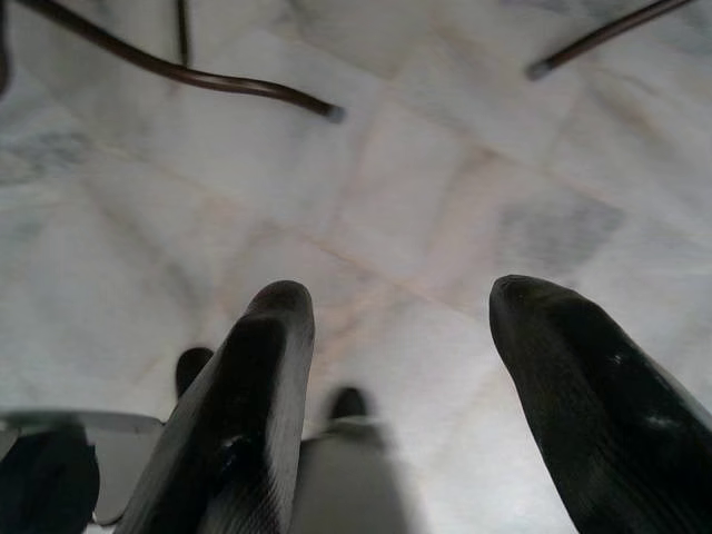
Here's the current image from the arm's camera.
(1) Tell me: point column 373, row 347 or point column 610, row 137, which is nearer the camera?
Solution: point column 373, row 347
(2) Is point column 205, row 77 or is point column 60, row 81 the farther one from the camera?
Solution: point column 60, row 81
(3) I want to know how far point column 60, row 81 is from point column 11, row 439. In cm, please.
Solution: 79.7
(4) Point column 211, row 236 — depth (cm)?
Solution: 71.2
